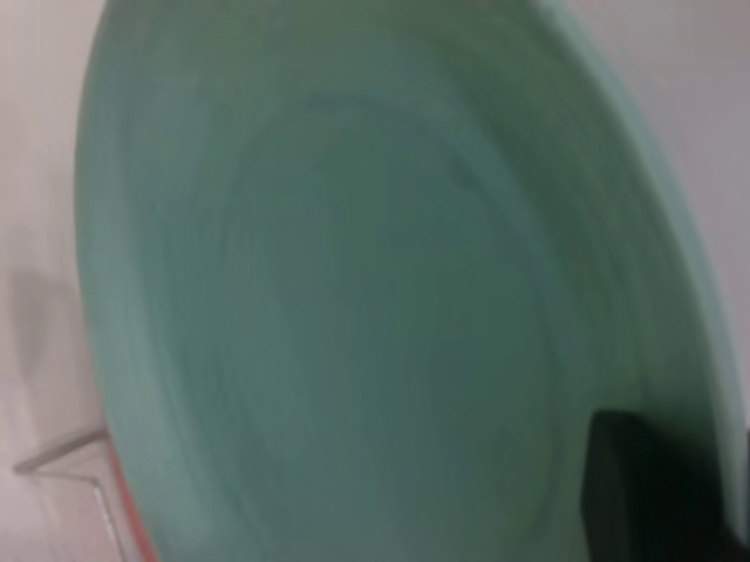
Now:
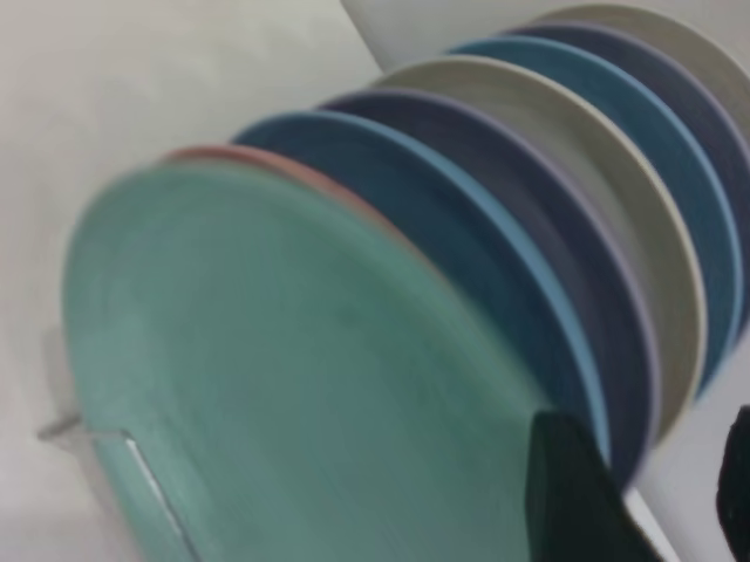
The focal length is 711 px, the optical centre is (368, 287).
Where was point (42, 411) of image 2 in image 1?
[27, 447]
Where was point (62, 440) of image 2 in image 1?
[39, 476]
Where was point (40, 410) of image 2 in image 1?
[25, 446]
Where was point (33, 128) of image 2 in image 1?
[61, 196]
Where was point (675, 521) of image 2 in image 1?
out of view
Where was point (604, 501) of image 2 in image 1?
on the gripper
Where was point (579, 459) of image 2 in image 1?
on the gripper
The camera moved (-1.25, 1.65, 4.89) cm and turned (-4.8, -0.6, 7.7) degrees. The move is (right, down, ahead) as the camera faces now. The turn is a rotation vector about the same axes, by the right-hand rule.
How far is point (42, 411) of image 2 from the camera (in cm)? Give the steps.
Match in image 1: (27, 447)
Lens distortion: small
With the camera's turn undone = (27, 447) rotated by (4.8, 0.6, -7.7) degrees = (62, 427)
Shift in x = 62 - 42 = 20 px
Pixels from centre = 62 - 368 = -306 px
Depth = (focal length · move right - pixels from centre · move ahead) / shift = (711 · (-1.25) - (-306) · 4.89) / 20 = (-888.75 - (-1496.34)) / 20 = 607.59 / 20 = 30.4 cm
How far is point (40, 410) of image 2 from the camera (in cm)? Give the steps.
Match in image 1: (25, 446)
Lens distortion: small
With the camera's turn undone = (25, 446) rotated by (4.8, 0.6, -7.7) degrees = (60, 427)
Shift in x = 60 - 40 = 20 px
Pixels from centre = 60 - 368 = -308 px
Depth = (focal length · move right - pixels from centre · move ahead) / shift = (711 · (-1.25) - (-308) · 4.89) / 20 = (-888.75 - (-1506.12)) / 20 = 617.37 / 20 = 30.9 cm
